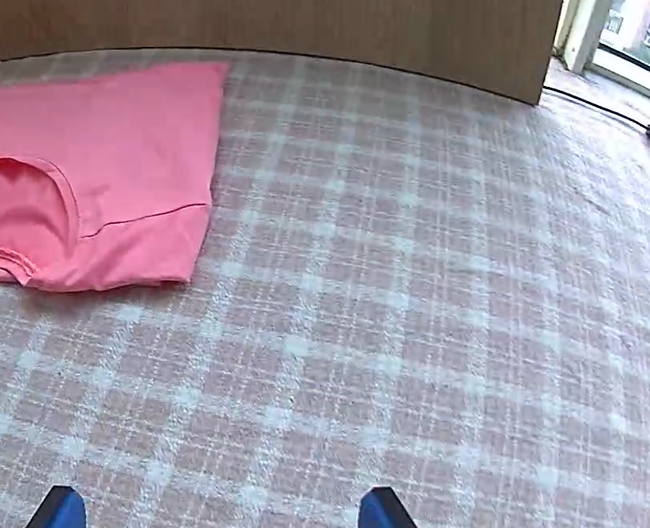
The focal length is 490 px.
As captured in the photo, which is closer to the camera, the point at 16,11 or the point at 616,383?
the point at 616,383

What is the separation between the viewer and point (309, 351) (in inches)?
10.56

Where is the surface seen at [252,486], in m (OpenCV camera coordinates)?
(-0.034, 0.109, 0.220)

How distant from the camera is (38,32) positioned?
41.9cm

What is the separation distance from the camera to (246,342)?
269 millimetres

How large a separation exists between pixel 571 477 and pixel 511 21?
352mm

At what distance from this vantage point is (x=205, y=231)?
0.308m

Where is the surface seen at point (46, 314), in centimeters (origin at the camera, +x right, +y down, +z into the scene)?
(-17.2, 2.7, 26.7)

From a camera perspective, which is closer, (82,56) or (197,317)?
(197,317)

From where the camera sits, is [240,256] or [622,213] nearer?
[240,256]

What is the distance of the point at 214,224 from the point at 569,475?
27.2cm

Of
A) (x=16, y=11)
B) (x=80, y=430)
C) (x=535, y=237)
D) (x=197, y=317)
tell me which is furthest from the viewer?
(x=16, y=11)

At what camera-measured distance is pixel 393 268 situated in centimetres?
30.8

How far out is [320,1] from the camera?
0.390 meters

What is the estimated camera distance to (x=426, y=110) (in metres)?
0.413

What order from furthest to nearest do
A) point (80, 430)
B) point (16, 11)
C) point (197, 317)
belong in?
1. point (16, 11)
2. point (197, 317)
3. point (80, 430)

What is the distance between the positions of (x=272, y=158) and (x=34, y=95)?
0.793ft

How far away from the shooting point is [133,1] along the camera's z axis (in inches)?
15.66

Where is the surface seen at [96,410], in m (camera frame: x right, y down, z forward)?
(-0.123, 0.077, 0.235)

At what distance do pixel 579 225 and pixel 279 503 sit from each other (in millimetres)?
305

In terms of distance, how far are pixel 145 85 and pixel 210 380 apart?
0.921 ft

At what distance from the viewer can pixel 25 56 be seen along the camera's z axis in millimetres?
446

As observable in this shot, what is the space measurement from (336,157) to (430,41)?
0.513 feet
